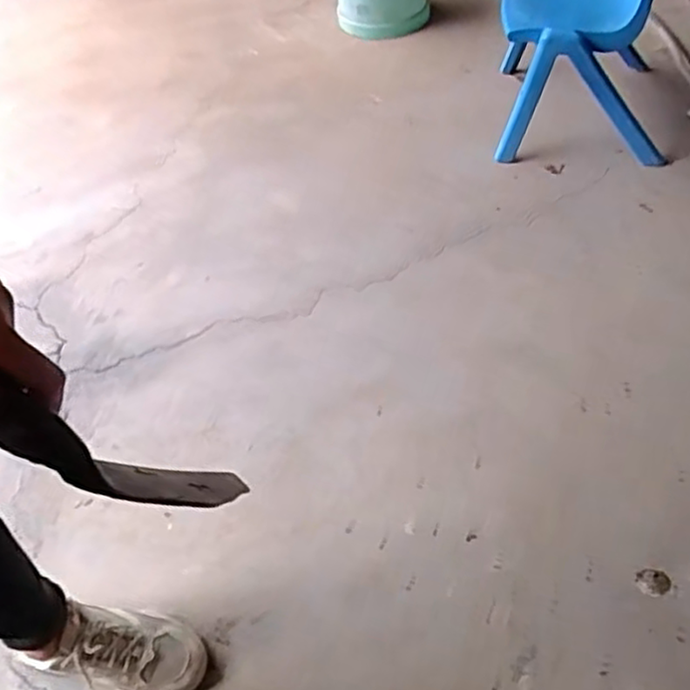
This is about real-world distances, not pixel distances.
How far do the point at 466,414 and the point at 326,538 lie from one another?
30.2 cm

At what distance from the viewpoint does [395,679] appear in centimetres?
89.3

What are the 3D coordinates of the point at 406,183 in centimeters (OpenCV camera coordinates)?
(13.3, -34.4, 146.0)

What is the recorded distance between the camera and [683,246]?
4.227ft

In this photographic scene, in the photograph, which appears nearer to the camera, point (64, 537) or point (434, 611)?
point (434, 611)

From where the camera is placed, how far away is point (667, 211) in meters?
1.346

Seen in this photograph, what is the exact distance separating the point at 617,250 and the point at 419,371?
1.599ft

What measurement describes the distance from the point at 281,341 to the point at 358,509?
14.51 inches

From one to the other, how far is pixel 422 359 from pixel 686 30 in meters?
1.588

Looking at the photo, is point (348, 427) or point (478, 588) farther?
point (348, 427)

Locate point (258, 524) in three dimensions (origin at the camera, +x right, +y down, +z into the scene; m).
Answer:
(-0.123, 0.260, 1.022)

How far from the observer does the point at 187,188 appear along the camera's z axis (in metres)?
1.635

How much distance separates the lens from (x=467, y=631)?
2.985 feet

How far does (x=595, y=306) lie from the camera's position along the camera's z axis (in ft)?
4.068

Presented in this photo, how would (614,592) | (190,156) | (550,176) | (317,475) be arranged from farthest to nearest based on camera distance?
(190,156) → (550,176) → (317,475) → (614,592)

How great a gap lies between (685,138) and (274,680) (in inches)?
53.74

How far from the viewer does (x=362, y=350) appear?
1.195m

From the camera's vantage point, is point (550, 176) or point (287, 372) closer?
point (287, 372)

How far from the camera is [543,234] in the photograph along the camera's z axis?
4.397 ft

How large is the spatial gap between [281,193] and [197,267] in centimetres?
25.8

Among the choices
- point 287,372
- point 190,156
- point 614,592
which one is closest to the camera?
point 614,592

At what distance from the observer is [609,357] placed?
116.9 centimetres

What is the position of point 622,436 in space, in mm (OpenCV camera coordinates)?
(446, 147, 1062)
